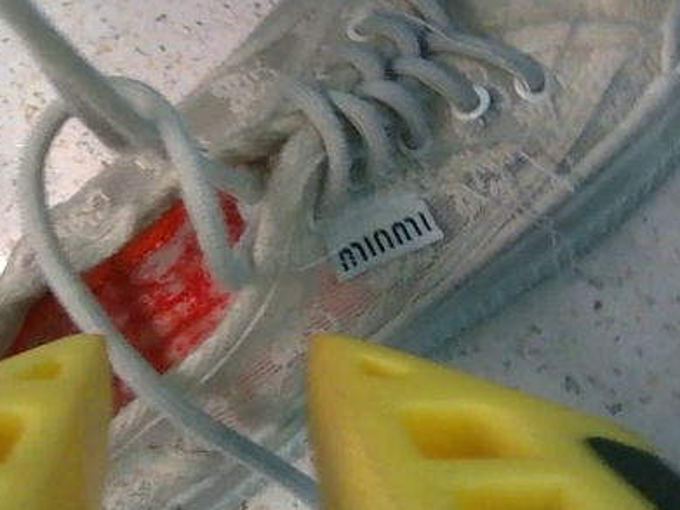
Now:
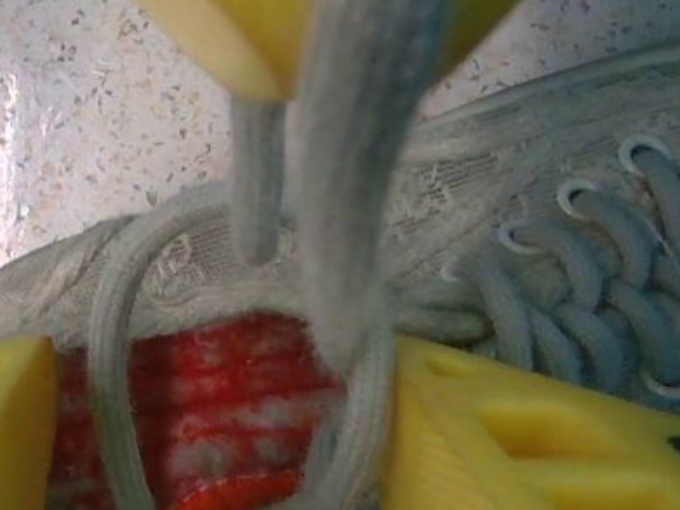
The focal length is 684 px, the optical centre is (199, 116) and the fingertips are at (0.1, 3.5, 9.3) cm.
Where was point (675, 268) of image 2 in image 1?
[440, 35]
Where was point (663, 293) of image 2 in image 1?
[439, 53]
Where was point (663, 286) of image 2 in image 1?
[437, 50]
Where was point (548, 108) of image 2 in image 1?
out of view
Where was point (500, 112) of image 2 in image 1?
[287, 3]
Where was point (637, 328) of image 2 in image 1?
[424, 79]
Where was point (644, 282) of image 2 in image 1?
[418, 51]
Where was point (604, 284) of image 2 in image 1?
[386, 62]
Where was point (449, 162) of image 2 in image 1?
[265, 51]
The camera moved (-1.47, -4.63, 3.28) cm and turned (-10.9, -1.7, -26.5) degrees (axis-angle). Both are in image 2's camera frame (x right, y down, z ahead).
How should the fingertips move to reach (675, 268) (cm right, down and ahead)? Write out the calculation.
Same point in image 1: (440, 35)
Lens distortion: small
Corrected for the turn = (440, 35) rotated by (10.9, 1.7, 26.5) degrees = (510, 29)
Disparity in y = 29 - 268 = -239 px
Pixels from centre = 29 - 116 = -87 px
Depth = (focal length × move down - pixels from centre × move ahead) / disparity = (684 × (-4.63) - (-87) × 3.28) / (-239) = (-3166.92 - (-285.36)) / (-239) = -2881.56 / (-239) = 12.1 cm
Right of the camera ≈ 8.6 cm
Down from the camera ≈ 2.7 cm
Offset = (right, down, depth) - fingertips = (8.6, 2.7, 12.1) - (0.1, 3.5, 9.3) = (8.5, -0.8, 2.8) cm
Would closing now pinch that exact spot? no
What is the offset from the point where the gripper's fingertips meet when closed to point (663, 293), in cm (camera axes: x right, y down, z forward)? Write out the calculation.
Same point in image 1: (439, 53)
Lens distortion: small
Corrected for the turn = (439, 53) rotated by (10.9, 1.7, 26.5) degrees = (500, 45)
Disparity in y = 45 - 293 = -248 px
Pixels from centre = 45 - 116 = -71 px
Depth = (focal length × move down - pixels from centre × move ahead) / disparity = (684 × (-4.63) - (-71) × 3.28) / (-248) = (-3166.92 - (-232.88)) / (-248) = -2934.04 / (-248) = 11.8 cm
Right of the camera = (x - centre x) × depth / focal length = (663 - 199) × 11.8 / 684 = 8.0 cm
Down from the camera = (y - centre y) × depth / focal length = (293 - 116) × 11.8 / 684 = 3.1 cm
Offset = (right, down, depth) - fingertips = (8.0, 3.1, 11.8) - (0.1, 3.5, 9.3) = (7.9, -0.4, 2.5) cm
Would closing now pinch that exact spot? no
